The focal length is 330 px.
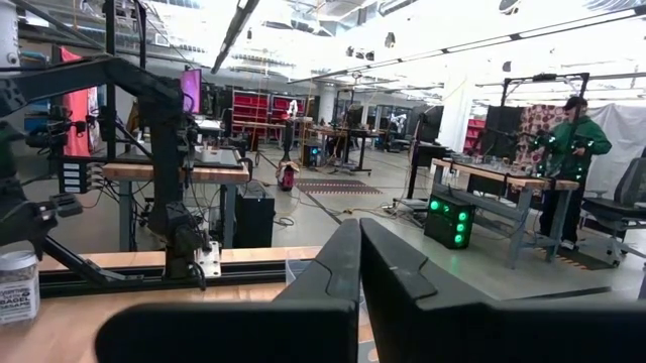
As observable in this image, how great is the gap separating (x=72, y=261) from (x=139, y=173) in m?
1.27

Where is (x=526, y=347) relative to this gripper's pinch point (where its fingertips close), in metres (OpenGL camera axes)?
(0.013, -0.001, 0.072)

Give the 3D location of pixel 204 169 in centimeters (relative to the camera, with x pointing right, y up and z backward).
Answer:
(-67.8, 6.5, -188.4)

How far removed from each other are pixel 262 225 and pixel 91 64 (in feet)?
6.85

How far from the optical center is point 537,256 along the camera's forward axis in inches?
136.58

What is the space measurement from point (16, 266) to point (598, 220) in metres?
4.69

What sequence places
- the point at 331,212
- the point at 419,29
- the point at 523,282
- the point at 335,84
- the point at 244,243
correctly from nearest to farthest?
1. the point at 244,243
2. the point at 523,282
3. the point at 331,212
4. the point at 419,29
5. the point at 335,84

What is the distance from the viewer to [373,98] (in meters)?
5.88

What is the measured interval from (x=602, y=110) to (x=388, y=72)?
9.909ft

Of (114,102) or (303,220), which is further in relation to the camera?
(303,220)

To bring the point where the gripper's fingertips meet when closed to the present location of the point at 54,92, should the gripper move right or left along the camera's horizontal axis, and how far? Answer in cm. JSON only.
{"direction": "left", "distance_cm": 39.4}

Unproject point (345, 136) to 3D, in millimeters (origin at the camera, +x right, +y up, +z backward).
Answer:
(412, 805, -5949)

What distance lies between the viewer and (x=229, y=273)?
2.386 feet

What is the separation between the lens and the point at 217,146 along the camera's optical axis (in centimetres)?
258.6

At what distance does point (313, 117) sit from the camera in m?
5.85

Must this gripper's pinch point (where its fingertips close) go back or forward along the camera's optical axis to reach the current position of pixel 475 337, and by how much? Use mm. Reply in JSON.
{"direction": "back", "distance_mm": 69}

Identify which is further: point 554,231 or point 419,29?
point 419,29

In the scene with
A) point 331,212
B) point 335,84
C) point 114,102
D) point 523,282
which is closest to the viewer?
point 114,102

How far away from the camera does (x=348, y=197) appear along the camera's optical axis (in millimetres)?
4953

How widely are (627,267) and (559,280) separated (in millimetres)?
1113

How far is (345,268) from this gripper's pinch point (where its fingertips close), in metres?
0.04

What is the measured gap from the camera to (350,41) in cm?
546.0

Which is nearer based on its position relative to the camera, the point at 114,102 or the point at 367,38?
the point at 114,102

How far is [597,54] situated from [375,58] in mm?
2991

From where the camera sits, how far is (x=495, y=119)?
146.95 inches

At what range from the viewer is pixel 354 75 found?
5727mm

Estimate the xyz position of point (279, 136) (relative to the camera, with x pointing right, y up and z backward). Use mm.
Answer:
(-783, 800, -5906)
